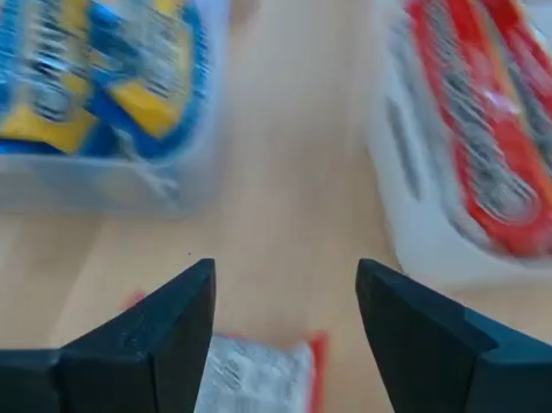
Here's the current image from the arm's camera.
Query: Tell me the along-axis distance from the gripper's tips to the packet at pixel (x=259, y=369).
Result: 0.047m
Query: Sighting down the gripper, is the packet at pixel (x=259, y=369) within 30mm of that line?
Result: no
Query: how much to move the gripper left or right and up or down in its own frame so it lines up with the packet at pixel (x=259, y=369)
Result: 0.006m to the left, 0.080m down
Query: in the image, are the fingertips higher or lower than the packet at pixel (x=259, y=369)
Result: higher
